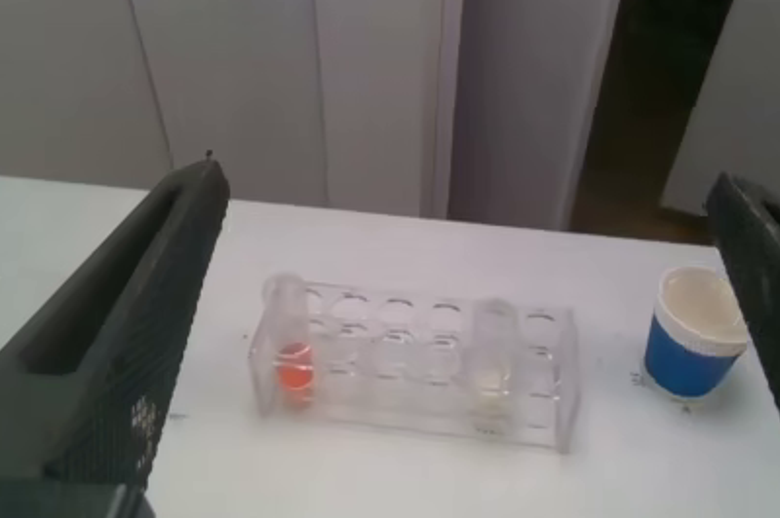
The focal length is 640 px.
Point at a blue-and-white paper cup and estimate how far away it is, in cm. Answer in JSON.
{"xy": [699, 333], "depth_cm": 44.5}
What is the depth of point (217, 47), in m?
1.36
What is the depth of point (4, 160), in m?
1.46
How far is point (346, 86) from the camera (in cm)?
130.4
